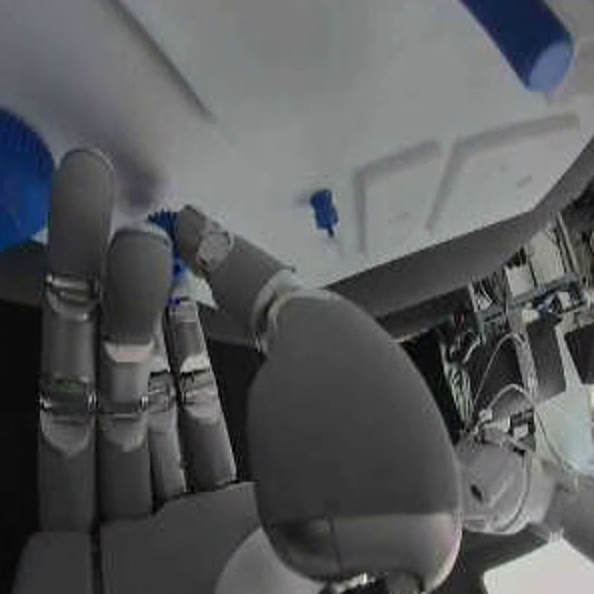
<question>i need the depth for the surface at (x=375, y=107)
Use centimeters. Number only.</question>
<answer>10.5</answer>
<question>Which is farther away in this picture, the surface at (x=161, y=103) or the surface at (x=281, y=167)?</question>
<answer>surface at (x=281, y=167)</answer>
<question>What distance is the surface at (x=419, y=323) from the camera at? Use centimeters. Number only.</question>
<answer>145.3</answer>
